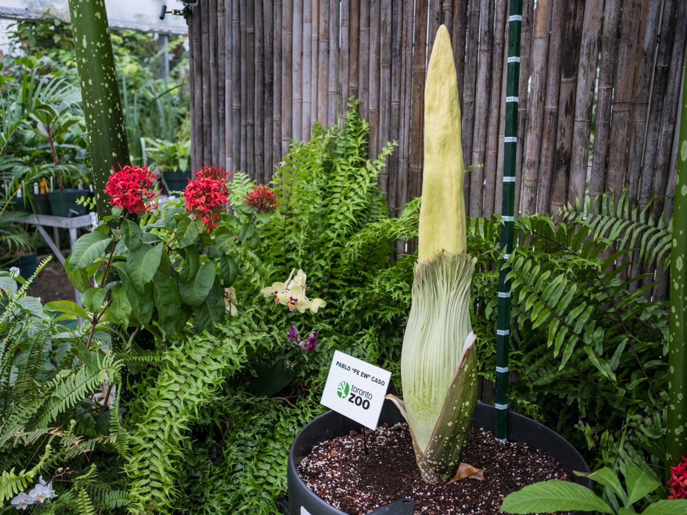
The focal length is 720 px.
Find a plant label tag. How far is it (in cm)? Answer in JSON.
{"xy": [356, 389], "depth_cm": 147.7}
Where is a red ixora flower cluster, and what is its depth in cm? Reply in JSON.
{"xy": [207, 195], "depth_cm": 162.4}
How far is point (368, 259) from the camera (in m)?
2.005
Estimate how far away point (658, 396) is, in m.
1.542
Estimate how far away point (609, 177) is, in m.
1.767
